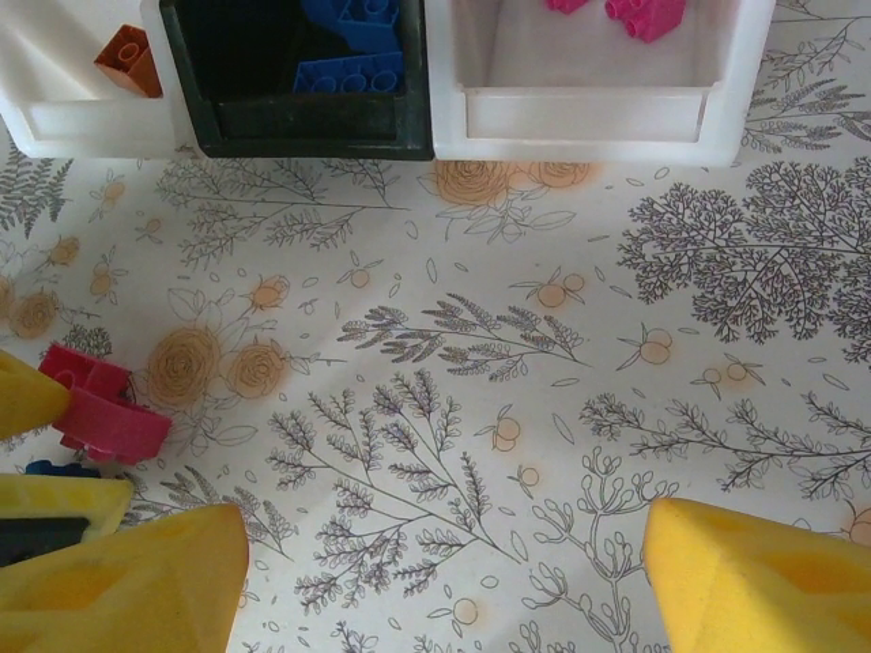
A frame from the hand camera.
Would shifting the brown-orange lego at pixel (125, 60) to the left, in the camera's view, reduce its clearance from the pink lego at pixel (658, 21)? No.
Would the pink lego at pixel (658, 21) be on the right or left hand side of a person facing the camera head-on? Left.
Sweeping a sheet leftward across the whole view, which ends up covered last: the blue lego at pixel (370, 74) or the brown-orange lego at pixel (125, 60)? The brown-orange lego.
